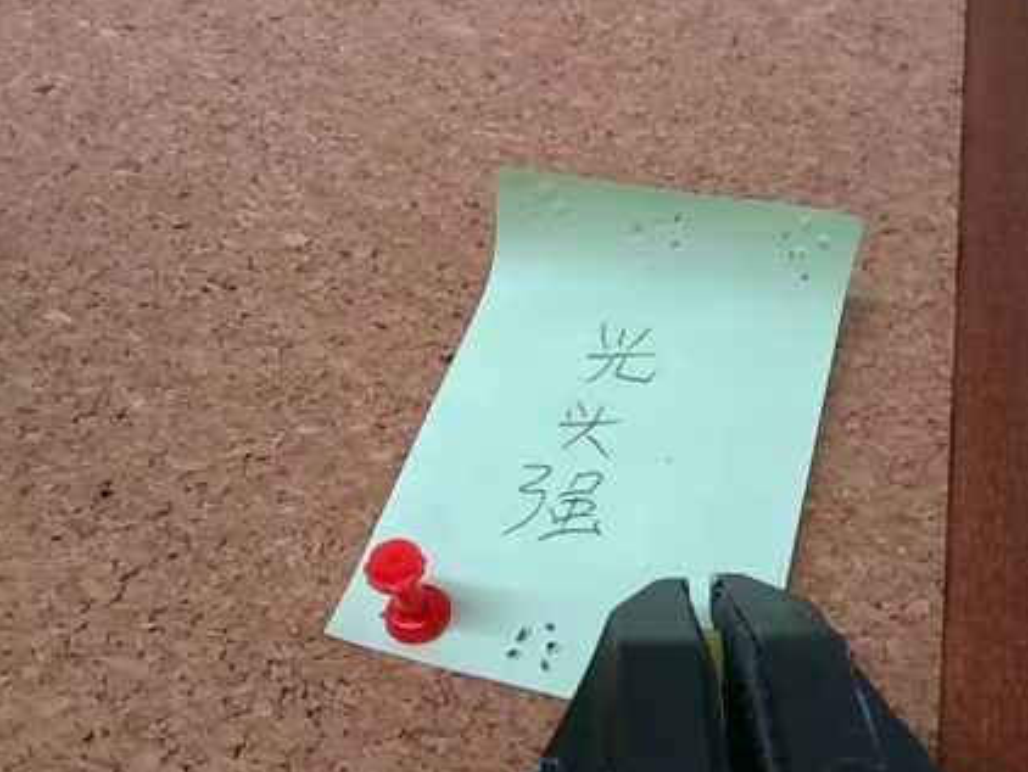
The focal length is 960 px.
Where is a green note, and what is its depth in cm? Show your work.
Position in the image: (619, 437)
Edges: (439, 391), (804, 480)
Apparent size = sqrt((804 - 439)**2 + (480 - 391)**2) = 376 px
Actual size ~ 5.1 cm
Distance = focal length * actual size / apparent size = 960 * 5.1 / 376 = 13.0 cm
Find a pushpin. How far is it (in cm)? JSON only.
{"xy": [417, 607], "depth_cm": 11.0}
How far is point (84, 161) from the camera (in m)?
0.160
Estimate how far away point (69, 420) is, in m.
0.129
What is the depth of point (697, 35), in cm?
18.2
